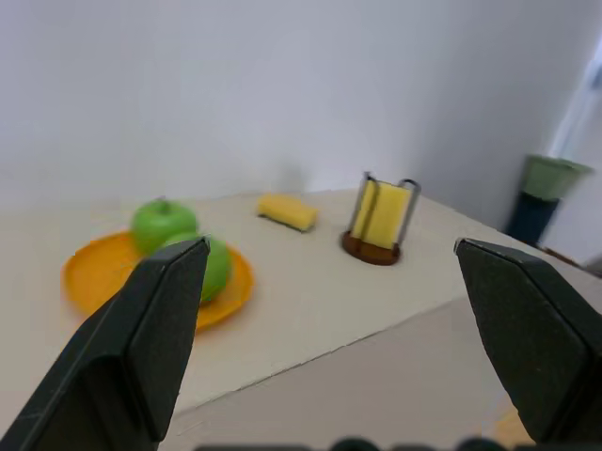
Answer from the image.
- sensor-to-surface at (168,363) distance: 7.4 cm
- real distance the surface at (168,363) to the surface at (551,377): 7.2 cm
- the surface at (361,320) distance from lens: 43.2 cm
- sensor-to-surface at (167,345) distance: 7.3 cm
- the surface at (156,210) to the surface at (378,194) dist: 32.1 cm
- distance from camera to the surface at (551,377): 6.7 cm
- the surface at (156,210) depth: 40.8 cm
